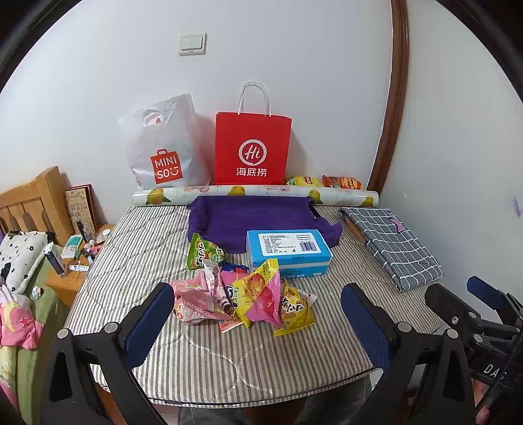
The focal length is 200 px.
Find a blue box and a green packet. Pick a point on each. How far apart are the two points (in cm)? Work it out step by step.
Blue box: pixel (302, 253), depth ~ 36.2 cm
Green packet: pixel (200, 250), depth ~ 37.3 cm
Offset across the image ~ 19.2 cm
Depth offset = 37.3 - 36.2 = 1.1 cm
Total distance = sqrt(offset across the image**2 + depth offset**2) = sqrt(19.2**2 + 1.1**2) = 19.2 cm
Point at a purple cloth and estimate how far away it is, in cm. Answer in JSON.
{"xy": [222, 220], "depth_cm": 52.9}
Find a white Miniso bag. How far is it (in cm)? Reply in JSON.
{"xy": [160, 135], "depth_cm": 46.9}
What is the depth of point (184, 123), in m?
0.473
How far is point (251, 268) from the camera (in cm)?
35.8
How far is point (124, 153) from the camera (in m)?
0.598
